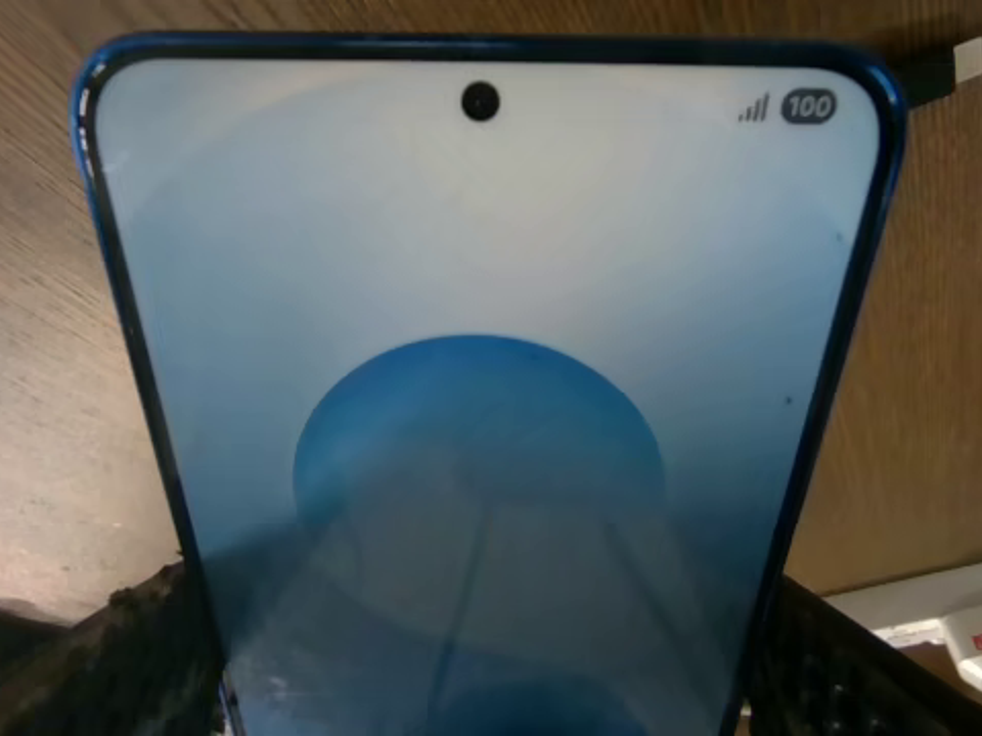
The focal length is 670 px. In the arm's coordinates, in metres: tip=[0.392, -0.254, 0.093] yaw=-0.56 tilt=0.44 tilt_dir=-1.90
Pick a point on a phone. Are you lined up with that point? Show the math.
Phone: at (489, 254)
Going straight down, the gripper lands at: (487, 603)
Gap right in the image ≈ 0.003 m
Gap up in the image ≈ 0.052 m
Image right, in the arm's axes = (cos(yaw), sin(yaw)) = (cos(-0.56), sin(-0.56)) = (0.847, -0.531)
Image up, in the arm's axes = (-sin(yaw), cos(yaw)) = (0.531, 0.847)
Move = gap right × image right + gap up × image up = 0.003 × (0.847, -0.531) + 0.052 × (0.531, 0.847) = (0.030, 0.042) m
Goal = tip + move = (0.392, -0.254) + (0.030, 0.042) = (0.422, -0.212) m
Length of the move = √(0.030² + 0.042²) = 0.052 m
Lined up (within 0.02 m)? 0.052 ≥ 0.02, so no
